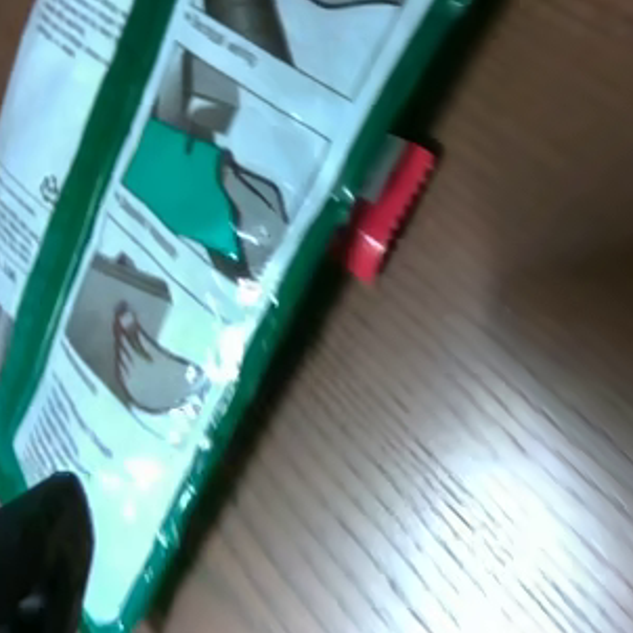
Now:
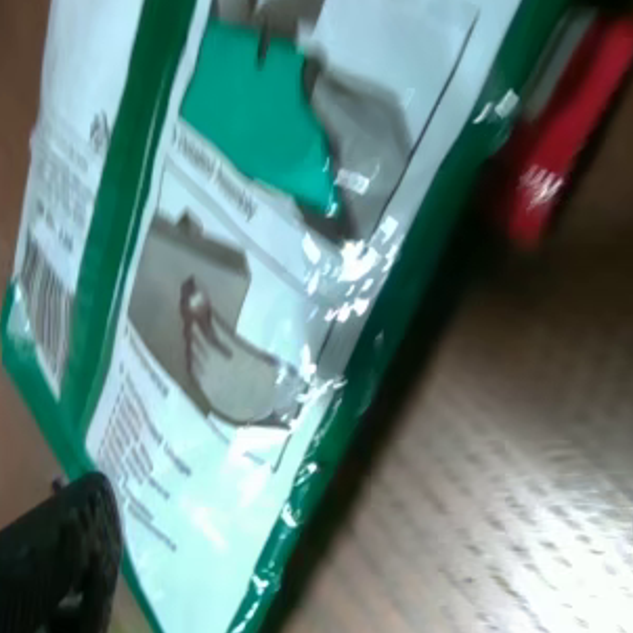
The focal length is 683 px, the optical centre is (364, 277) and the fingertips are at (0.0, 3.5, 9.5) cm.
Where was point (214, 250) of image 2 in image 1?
[143, 282]
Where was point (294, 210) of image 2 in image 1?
[205, 256]
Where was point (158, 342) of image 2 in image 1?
[91, 352]
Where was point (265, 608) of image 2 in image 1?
[166, 565]
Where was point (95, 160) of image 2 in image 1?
[42, 210]
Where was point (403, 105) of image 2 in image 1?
[284, 190]
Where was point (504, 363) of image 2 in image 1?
[350, 368]
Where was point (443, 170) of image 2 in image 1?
[310, 233]
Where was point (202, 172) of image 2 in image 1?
[137, 225]
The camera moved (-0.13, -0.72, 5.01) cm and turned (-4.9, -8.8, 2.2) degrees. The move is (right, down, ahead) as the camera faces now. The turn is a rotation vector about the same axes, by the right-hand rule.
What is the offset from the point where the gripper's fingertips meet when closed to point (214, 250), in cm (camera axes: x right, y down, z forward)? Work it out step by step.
Same point in image 1: (143, 282)
Lens distortion: small
Corrected for the turn = (143, 282) rotated by (4.9, 8.8, -2.2) degrees = (253, 231)
Parallax in x = 253 - 214 = 39 px
Pixels from centre = 253 - 364 = -111 px
Depth = (focal length · move right - pixels from centre · move ahead) / parallax = (683 · (-0.13) - (-111) · 5.01) / 39 = (-88.79 - (-556.11)) / 39 = 467.32 / 39 = 12.0 cm
Right of the camera = (x - centre x) · depth / focal length = (214 - 364) · 12.0 / 683 = -2.6 cm
Down from the camera = (y - centre y) · depth / focal length = (250 - 277) · 12.0 / 683 = -0.5 cm
Offset = (right, down, depth) - fingertips = (-2.6, -0.5, 12.0) - (0.0, 3.5, 9.5) = (-2.6, -4.0, 2.5) cm
Between the fingers? no
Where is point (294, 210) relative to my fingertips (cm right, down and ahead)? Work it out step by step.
Same point in image 1: (205, 256)
Lens distortion: small, but there's too little parallax to triangulate reliably
Depth by eye ≈ 10.8 cm
Right of the camera = (x - centre x) · depth / focal length = (294 - 364) · 10.8 / 683 = -1.1 cm
Down from the camera = (y - centre y) · depth / focal length = (210 - 277) · 10.8 / 683 = -1.1 cm
Offset = (right, down, depth) - fingertips = (-1.1, -1.1, 10.8) - (0.0, 3.5, 9.5) = (-1.1, -4.6, 1.3) cm
Between the fingers? no
